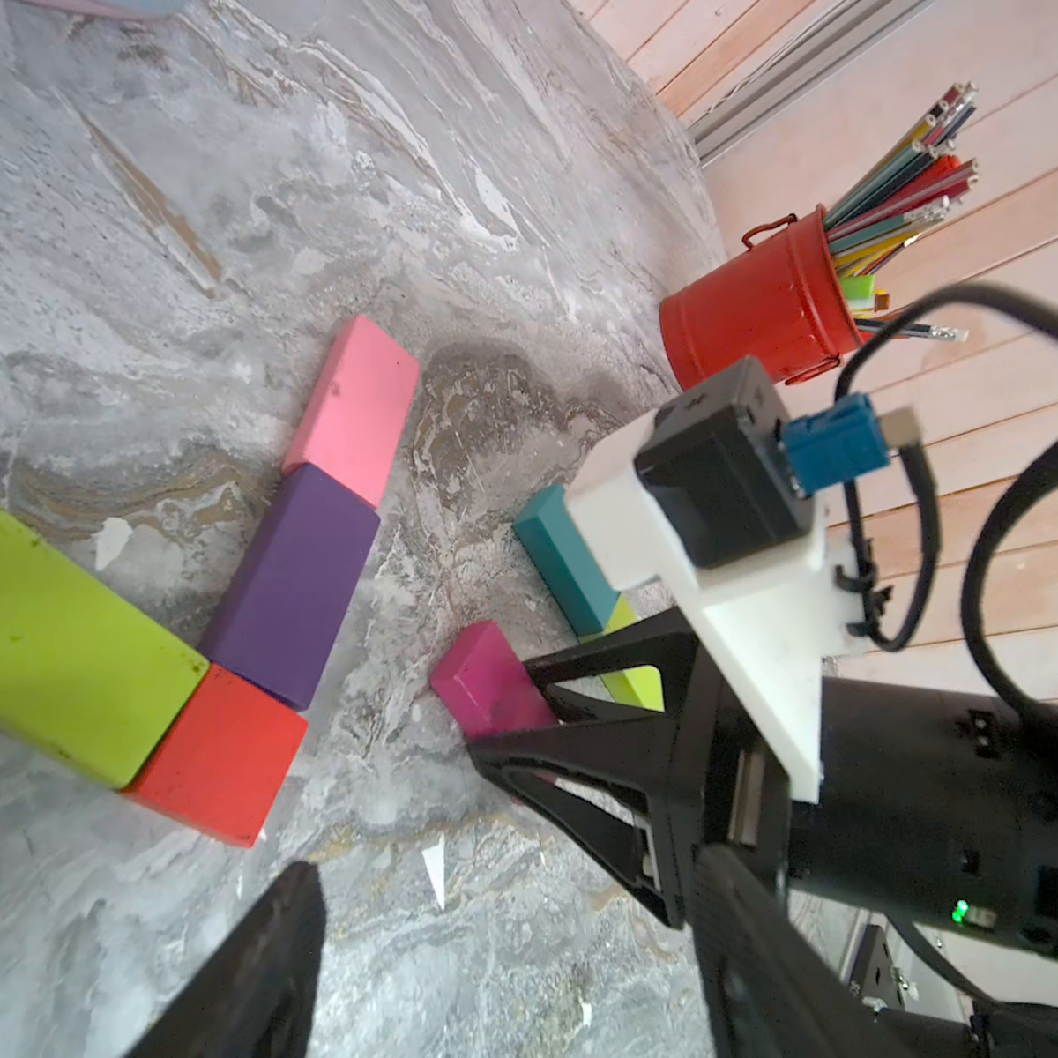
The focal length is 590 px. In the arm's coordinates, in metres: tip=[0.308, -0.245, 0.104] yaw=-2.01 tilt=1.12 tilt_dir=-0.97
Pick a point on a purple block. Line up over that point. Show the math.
Purple block: pixel (291, 584)
Going straight down, the gripper lands at: (254, 859)
Gap right in the image: about -0.010 m (as if seen from straight overhead; perspective puts the point's pixel right of the landing spot)
Gap up in the image: about 0.063 m
Image right, in the arm's axes = (cos(yaw), sin(yaw)) = (cos(-2.01), sin(-2.01)) = (-0.425, -0.905)
Image up, in the arm's axes = (-sin(yaw), cos(yaw)) = (0.905, -0.425)
Move = gap right * image right + gap up * image up = -0.010 * (-0.425, -0.905) + 0.063 * (0.905, -0.425) = (0.061, -0.018) m
New position = tip + move = (0.308, -0.245) + (0.061, -0.018) = (0.369, -0.263) m
Length of the move = sqrt(0.061^2 + (-0.018)^2) = 0.064 m
Lined up to begin with (within 0.02 m)? 0.064 >= 0.02, so no
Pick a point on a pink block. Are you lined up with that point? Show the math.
Pink block: pixel (360, 408)
Going straight down, the gripper lands at: (254, 859)
Gap right in the image: about 0.003 m
Gap up in the image: about 0.122 m
Image right, in the arm's axes = (cos(yaw), sin(yaw)) = (cos(-2.01), sin(-2.01)) = (-0.425, -0.905)
Image up, in the arm's axes = (-sin(yaw), cos(yaw)) = (0.905, -0.425)
Move = gap right * image right + gap up * image up = 0.003 * (-0.425, -0.905) + 0.122 * (0.905, -0.425) = (0.109, -0.055) m
New position = tip + move = (0.308, -0.245) + (0.109, -0.055) = (0.417, -0.300) m
Length of the move = sqrt(0.109^2 + (-0.055)^2) = 0.122 m
Lined up (within 0.02 m)? 0.122 >= 0.02, so no
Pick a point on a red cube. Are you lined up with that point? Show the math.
Red cube: pixel (217, 750)
Going straight down, the gripper lands at: (254, 859)
Gap right in the image: about -0.020 m
Gap up in the image: about 0.022 m
Image right, in the arm's axes = (cos(yaw), sin(yaw)) = (cos(-2.01), sin(-2.01)) = (-0.425, -0.905)
Image up, in the arm's axes = (-sin(yaw), cos(yaw)) = (0.905, -0.425)
Move = gap right * image right + gap up * image up = -0.020 * (-0.425, -0.905) + 0.022 * (0.905, -0.425) = (0.028, 0.009) m
New position = tip + move = (0.308, -0.245) + (0.028, 0.009) = (0.336, -0.236) m
Length of the move = sqrt(0.028^2 + 0.009^2) = 0.029 m
Lined up (within 0.02 m)? 0.029 >= 0.02, so no
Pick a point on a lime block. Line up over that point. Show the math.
Lime block: pixel (9, 630)
Going straight down, the gripper lands at: (254, 859)
Gap right in the image: about -0.064 m
Gap up in the image: about 0.040 m
Image right, in the arm's axes = (cos(yaw), sin(yaw)) = (cos(-2.01), sin(-2.01)) = (-0.425, -0.905)
Image up, in the arm's axes = (-sin(yaw), cos(yaw)) = (0.905, -0.425)
Move = gap right * image right + gap up * image up = -0.064 * (-0.425, -0.905) + 0.040 * (0.905, -0.425) = (0.063, 0.041) m
New position = tip + move = (0.308, -0.245) + (0.063, 0.041) = (0.371, -0.204) m
Length of the move = sqrt(0.063^2 + 0.041^2) = 0.075 m
Lined up to begin with (within 0.02 m)? 0.075 >= 0.02, so no
